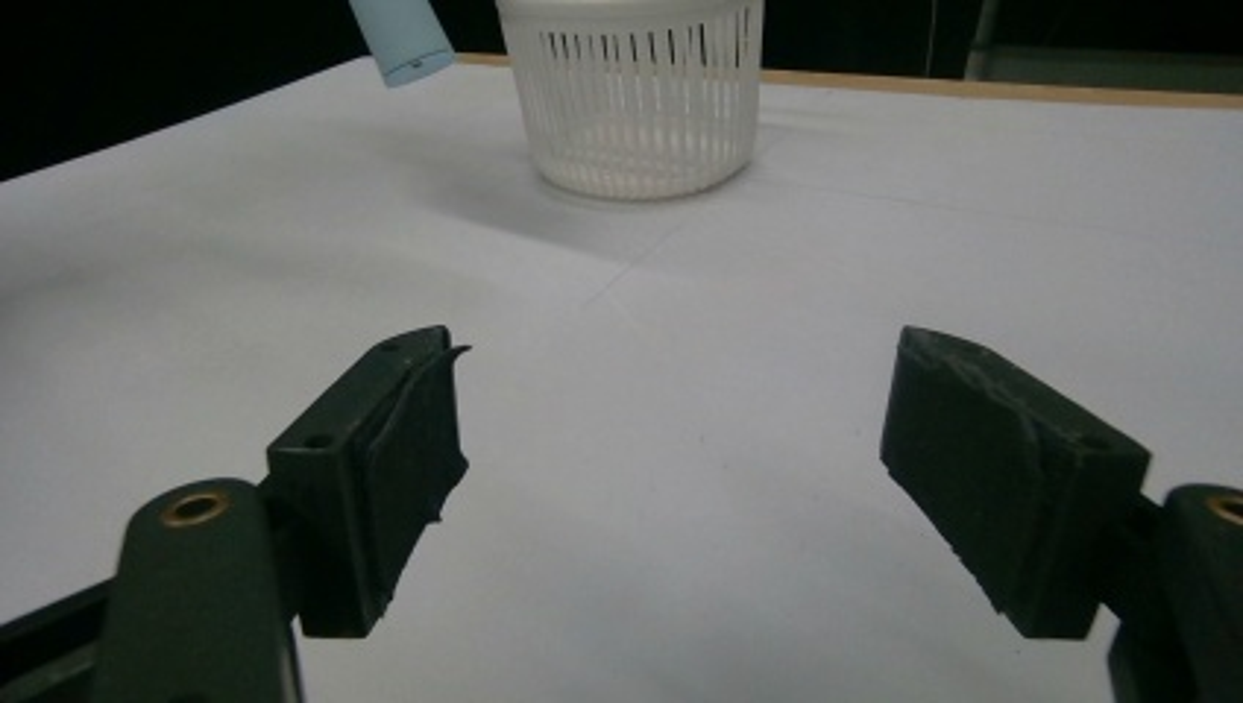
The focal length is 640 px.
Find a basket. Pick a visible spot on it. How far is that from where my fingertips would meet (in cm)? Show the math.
Where the fingertips would meet: at (670, 388), depth ≈ 11.2 cm
Basket: at (637, 71), depth ≈ 28.7 cm
Forward = object depth - fingertip depth = 28.7 - 11.2 = 17.5 cm
Right of the fingertips ≈ -0.1 cm
Down from the fingertips ≈ -13.3 cm
Total distance = √(forward² + right² + down²) = √(17.5² + (-0.1)² + (-13.3)²) = 22.0 cm
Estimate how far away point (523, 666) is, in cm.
14.4
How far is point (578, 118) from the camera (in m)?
0.30
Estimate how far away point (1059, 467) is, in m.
0.07
